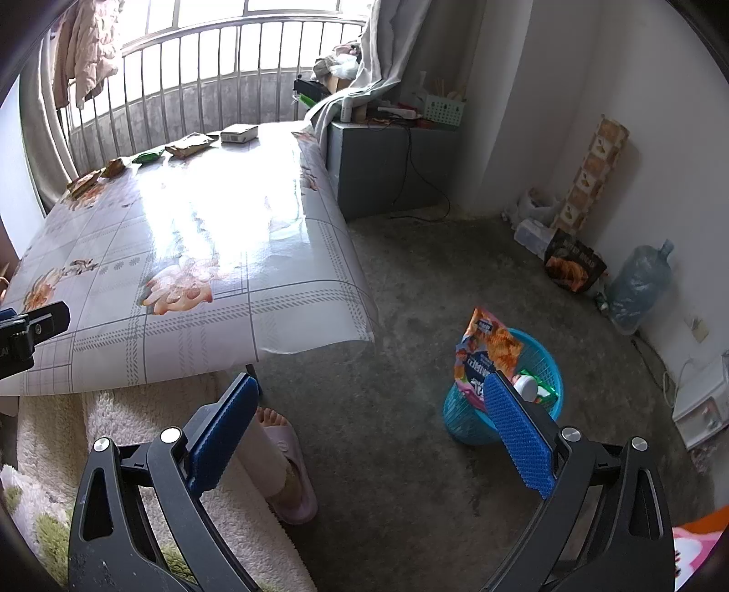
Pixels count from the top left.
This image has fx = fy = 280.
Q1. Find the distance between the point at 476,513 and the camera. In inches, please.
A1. 18.9 inches

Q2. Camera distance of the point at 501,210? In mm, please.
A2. 1356 millimeters

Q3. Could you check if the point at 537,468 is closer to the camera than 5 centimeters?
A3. Nope

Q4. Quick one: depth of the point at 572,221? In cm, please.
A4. 109.4 centimeters

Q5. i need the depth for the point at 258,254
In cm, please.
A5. 25.4 centimeters

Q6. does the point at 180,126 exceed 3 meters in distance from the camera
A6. Nope

